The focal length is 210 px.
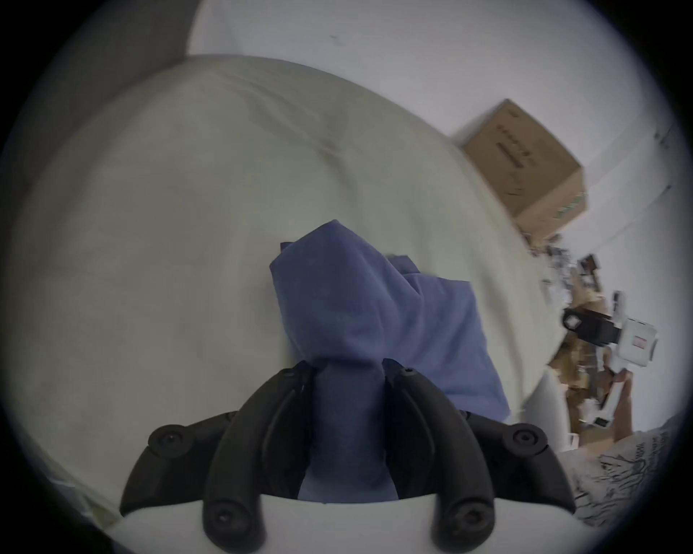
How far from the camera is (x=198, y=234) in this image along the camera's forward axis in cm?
13.7

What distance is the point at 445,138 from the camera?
828mm

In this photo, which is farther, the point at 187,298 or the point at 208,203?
the point at 208,203

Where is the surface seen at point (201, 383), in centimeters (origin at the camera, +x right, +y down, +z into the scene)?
(-9.4, 6.9, 10.0)

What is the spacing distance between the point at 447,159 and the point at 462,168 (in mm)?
118

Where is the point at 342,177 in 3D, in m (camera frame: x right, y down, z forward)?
(-0.005, -0.129, 0.244)

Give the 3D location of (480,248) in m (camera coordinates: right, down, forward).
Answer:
(0.267, -0.059, 0.353)

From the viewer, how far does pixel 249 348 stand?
0.124m

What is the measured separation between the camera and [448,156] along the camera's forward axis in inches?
24.01

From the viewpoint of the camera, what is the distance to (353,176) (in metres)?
0.255

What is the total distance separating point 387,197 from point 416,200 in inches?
2.66

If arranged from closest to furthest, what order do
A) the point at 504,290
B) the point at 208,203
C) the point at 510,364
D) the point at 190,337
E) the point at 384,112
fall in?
the point at 190,337 → the point at 208,203 → the point at 510,364 → the point at 504,290 → the point at 384,112

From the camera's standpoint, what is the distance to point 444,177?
440mm

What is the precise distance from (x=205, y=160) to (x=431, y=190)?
1.218ft

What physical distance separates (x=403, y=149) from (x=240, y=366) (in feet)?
1.630

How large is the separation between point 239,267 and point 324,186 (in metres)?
0.137

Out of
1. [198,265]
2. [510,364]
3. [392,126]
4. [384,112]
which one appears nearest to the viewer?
[198,265]

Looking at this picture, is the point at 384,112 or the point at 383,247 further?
the point at 384,112

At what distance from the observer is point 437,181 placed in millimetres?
401

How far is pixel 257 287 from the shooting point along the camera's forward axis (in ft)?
0.473

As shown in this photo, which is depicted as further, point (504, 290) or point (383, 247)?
point (504, 290)

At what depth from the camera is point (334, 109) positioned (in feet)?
1.160

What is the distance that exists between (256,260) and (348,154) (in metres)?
0.230
